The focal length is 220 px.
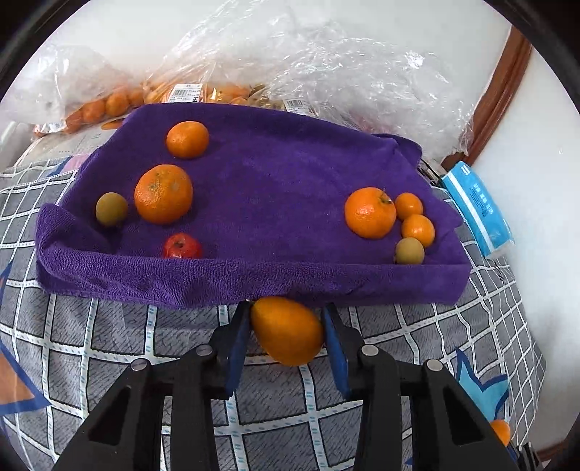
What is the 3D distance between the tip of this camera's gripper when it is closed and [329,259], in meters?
0.051

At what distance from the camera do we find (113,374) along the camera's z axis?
0.254 ft

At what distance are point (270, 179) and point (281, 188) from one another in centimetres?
1.4

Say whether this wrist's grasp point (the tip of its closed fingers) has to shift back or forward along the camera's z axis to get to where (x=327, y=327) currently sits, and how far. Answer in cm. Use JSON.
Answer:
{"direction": "back", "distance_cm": 3.1}

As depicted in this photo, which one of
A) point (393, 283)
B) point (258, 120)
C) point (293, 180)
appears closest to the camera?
point (393, 283)

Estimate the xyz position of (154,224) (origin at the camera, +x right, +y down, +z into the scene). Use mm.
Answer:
(-89, -19, 130)

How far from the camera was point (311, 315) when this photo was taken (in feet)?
0.349

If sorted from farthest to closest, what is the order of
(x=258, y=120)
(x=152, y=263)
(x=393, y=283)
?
(x=258, y=120), (x=393, y=283), (x=152, y=263)

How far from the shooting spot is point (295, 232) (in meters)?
0.164

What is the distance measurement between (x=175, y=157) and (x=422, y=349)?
0.265 m

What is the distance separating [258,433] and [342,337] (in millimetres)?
68

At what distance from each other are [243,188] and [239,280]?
0.324 ft

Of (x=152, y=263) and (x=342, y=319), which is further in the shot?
(x=342, y=319)

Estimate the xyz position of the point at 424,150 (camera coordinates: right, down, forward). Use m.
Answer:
(0.273, -0.203, 0.348)

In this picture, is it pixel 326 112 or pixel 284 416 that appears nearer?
pixel 284 416

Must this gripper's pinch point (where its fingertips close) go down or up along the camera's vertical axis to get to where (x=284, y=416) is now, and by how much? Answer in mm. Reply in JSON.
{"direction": "down", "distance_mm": 51}

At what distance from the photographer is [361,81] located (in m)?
0.220

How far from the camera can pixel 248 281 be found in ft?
0.342

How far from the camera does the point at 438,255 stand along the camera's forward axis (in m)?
0.186

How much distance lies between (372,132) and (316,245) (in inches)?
9.62

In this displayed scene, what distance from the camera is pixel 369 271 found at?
4.66 inches

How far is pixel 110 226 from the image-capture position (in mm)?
113

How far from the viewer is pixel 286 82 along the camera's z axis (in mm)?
233

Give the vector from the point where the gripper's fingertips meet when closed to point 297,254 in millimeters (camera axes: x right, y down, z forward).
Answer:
(8, -33, 22)

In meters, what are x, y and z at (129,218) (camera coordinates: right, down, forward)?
(-0.109, -0.023, 0.126)

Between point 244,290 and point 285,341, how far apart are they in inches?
1.25
